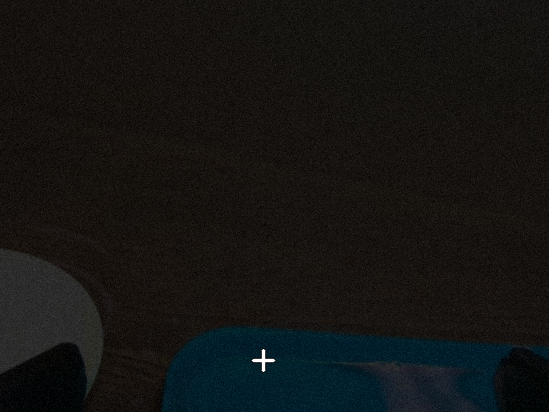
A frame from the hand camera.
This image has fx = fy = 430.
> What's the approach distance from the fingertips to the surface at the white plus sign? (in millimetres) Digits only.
156
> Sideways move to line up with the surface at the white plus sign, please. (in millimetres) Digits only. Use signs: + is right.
-20
